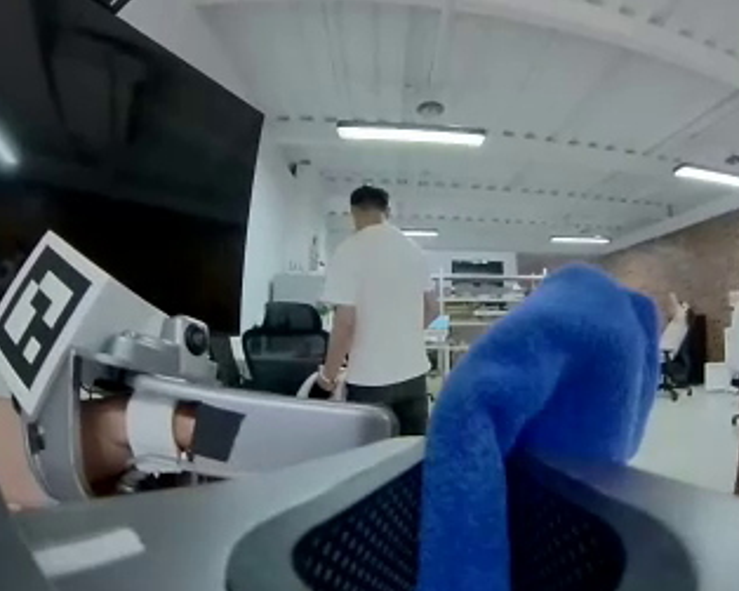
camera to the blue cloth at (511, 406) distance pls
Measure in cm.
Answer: Approx. 8.1 cm
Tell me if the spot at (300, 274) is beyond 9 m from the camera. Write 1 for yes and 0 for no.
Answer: 0
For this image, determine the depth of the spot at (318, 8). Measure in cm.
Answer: Approx. 191.4 cm
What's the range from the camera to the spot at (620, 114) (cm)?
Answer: Approx. 242.5 cm
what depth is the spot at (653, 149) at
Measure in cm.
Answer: Approx. 283.8 cm
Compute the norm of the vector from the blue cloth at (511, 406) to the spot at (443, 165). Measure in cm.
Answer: Approx. 430.6 cm
